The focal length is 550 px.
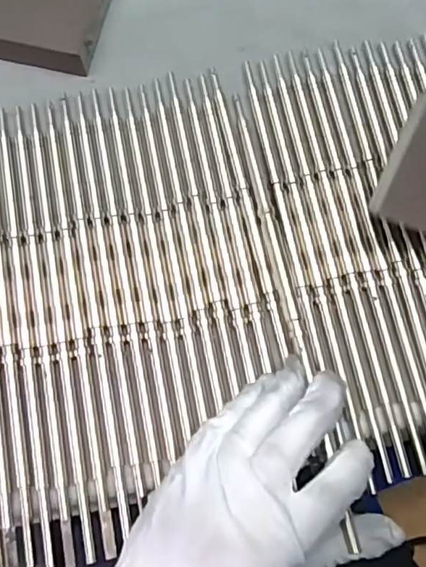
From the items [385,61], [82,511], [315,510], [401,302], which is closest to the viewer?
[315,510]

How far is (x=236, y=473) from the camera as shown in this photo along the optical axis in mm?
255

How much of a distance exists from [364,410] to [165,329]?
0.119 m

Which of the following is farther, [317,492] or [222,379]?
[222,379]

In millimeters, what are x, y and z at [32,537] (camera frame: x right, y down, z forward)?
(-92, 130, 288)

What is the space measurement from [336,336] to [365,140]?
12.6 cm

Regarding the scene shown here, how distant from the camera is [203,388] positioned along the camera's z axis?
30.7 centimetres

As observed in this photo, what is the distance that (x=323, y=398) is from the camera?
27.6 cm

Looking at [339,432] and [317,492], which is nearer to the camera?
[317,492]

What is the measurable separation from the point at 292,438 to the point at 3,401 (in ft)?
0.516

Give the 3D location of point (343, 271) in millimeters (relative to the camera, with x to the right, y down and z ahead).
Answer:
(76, -7, 323)

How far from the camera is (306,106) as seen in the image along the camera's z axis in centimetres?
34.9

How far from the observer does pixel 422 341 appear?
318 millimetres

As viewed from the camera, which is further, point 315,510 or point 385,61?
point 385,61

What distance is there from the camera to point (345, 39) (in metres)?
0.360

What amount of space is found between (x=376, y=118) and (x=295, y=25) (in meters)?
0.085

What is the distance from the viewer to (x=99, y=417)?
0.303 meters

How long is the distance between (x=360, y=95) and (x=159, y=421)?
238 millimetres

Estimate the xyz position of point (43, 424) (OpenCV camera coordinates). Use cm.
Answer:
(-9.2, 7.6, 30.0)

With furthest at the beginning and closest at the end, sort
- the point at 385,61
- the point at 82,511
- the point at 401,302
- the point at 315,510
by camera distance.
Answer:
the point at 385,61 > the point at 401,302 > the point at 82,511 > the point at 315,510

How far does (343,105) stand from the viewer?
1.144ft

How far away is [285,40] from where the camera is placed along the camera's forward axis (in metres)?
0.359

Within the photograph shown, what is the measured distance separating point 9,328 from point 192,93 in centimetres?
18.5
